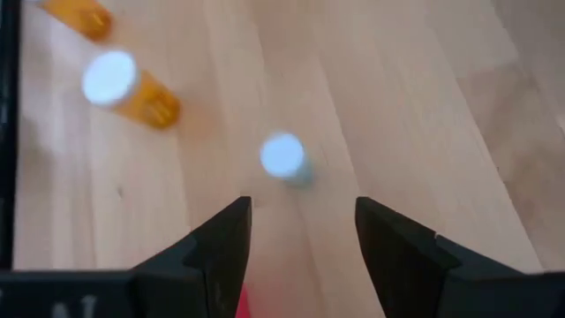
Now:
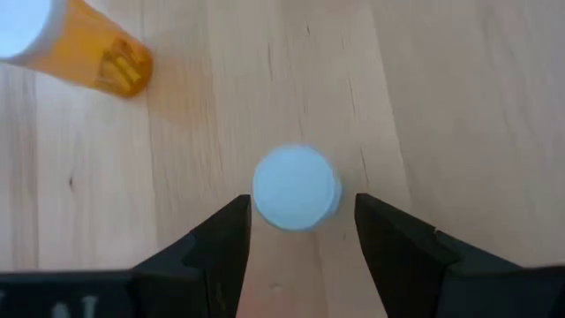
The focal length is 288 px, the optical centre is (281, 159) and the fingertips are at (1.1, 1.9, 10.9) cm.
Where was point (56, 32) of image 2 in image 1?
[133, 87]
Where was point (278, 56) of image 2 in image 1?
[264, 91]
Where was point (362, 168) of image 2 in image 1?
[323, 156]
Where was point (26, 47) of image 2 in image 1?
[118, 96]
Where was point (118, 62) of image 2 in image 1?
[156, 104]
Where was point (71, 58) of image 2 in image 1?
[136, 103]
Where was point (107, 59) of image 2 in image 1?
[148, 102]
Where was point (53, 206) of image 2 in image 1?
[106, 211]
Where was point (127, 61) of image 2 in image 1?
[162, 103]
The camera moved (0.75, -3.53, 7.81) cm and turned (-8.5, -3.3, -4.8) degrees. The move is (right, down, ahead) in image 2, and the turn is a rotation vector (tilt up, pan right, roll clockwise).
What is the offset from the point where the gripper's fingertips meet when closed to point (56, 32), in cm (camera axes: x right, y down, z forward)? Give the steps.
Same point in image 1: (133, 87)
Lens distortion: small
With the camera's turn undone = (133, 87) rotated by (8.5, 3.3, 4.8) degrees = (155, 30)
Shift in x = 155 − 56 = 99 px
Pixels from centre = 155 − 281 = -126 px
Depth = (focal length × move right − pixels from centre × move ahead) ÷ shift = (288 × 0.75 − (-126) × 7.81) ÷ 99 = (216 − (-984.06)) ÷ 99 = 1200.06 ÷ 99 = 12.1 cm
Right of the camera ≈ -9.6 cm
Down from the camera ≈ -5.4 cm
From the fingertips = (right, down, depth) − fingertips = (-9.6, -5.4, 12.1) − (1.1, 1.9, 10.9) = (-10.7, -7.3, 1.2) cm
Between the fingers? no
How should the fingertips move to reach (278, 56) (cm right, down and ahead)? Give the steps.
Same point in image 1: (264, 91)
Lens distortion: small, but the shift is too small to rely on once the turn is undone
Depth by eye ≈ 16.0 cm
Right of the camera = (x − centre x) × depth ÷ focal length = (278 − 281) × 16.0 ÷ 288 = -0.2 cm
Down from the camera = (y − centre y) × depth ÷ focal length = (56 − 159) × 16.0 ÷ 288 = -5.7 cm
From the fingertips = (right, down, depth) − fingertips = (-0.2, -5.7, 16.0) − (1.1, 1.9, 10.9) = (-1.3, -7.6, 5.1) cm
Between the fingers? no
